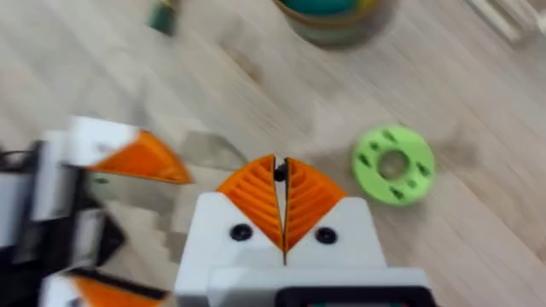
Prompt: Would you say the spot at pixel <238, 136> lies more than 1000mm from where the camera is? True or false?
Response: false

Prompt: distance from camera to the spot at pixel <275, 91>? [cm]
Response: 40.2cm

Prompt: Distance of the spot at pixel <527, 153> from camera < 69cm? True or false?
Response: true

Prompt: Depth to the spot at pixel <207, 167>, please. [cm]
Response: 42.2cm

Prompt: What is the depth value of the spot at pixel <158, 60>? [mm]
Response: 432mm

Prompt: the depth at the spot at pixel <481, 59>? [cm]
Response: 35.5cm

